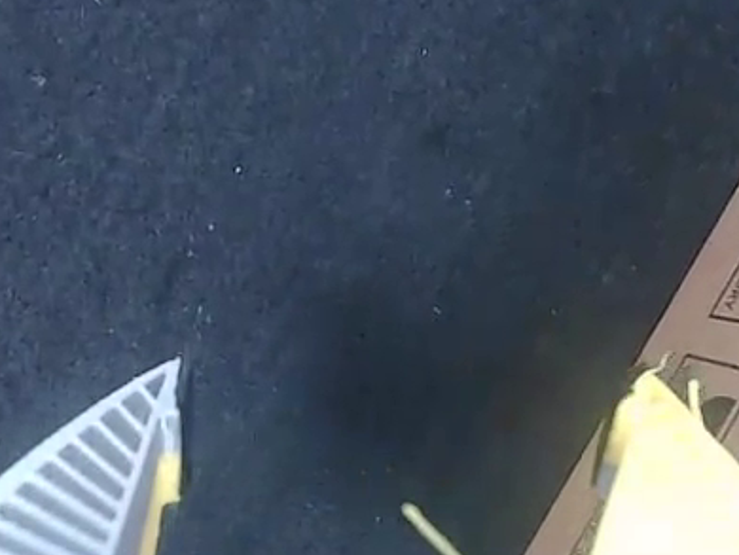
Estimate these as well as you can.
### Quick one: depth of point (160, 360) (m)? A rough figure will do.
0.17 meters

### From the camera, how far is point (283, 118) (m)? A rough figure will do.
0.17 meters

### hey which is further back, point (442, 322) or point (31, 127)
point (442, 322)

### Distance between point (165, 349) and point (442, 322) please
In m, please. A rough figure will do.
0.06 meters

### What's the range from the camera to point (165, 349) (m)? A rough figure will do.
0.17 meters

